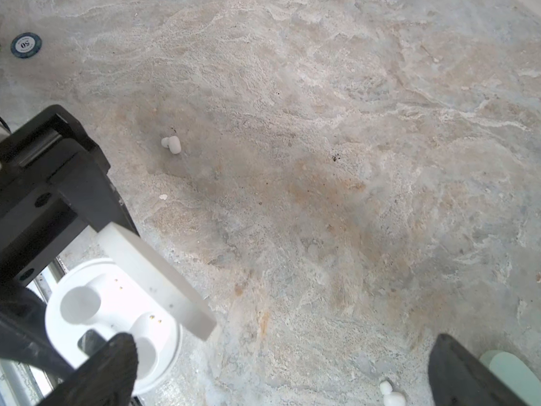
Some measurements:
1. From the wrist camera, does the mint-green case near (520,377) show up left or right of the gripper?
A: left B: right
B
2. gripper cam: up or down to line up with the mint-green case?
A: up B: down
B
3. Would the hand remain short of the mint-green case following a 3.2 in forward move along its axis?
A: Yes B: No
A
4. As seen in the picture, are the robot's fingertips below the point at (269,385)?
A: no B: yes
A
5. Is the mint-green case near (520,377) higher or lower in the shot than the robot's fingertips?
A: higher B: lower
B
